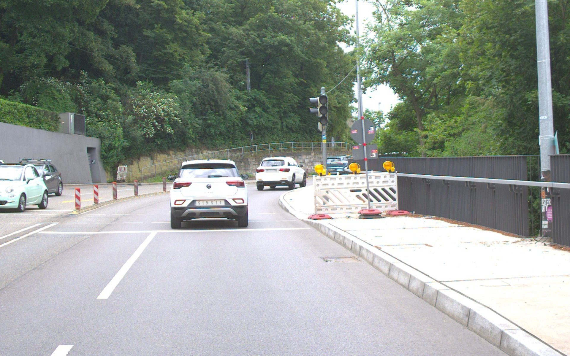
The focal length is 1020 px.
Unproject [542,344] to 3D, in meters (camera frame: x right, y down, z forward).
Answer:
(1.96, 1.27, 7.66)

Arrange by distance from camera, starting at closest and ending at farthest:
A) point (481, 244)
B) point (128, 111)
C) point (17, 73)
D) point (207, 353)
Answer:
point (207, 353)
point (481, 244)
point (128, 111)
point (17, 73)

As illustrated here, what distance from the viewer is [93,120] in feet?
205

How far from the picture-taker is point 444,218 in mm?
22082

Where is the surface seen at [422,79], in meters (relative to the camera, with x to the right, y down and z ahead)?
(5.88, -3.99, 42.87)

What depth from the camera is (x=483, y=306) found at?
932 cm

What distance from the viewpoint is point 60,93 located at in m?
63.4

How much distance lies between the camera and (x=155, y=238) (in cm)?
2031

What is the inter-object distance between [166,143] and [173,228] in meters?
47.6

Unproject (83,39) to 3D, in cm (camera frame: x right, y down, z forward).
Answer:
(-1219, -821, 6204)

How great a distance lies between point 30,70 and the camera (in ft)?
224

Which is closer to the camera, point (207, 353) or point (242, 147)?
point (207, 353)

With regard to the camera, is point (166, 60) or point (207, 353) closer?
point (207, 353)

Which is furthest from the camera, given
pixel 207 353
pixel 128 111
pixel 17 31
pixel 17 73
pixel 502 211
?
pixel 17 31

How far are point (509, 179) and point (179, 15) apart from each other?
59.7 m

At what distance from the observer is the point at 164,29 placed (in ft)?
250

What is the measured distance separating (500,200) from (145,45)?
61.6 meters

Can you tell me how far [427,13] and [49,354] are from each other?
116 feet

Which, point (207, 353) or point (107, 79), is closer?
point (207, 353)

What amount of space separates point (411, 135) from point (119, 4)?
29123 millimetres

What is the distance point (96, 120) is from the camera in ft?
210

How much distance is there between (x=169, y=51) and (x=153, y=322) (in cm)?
6628

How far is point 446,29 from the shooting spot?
41810 mm
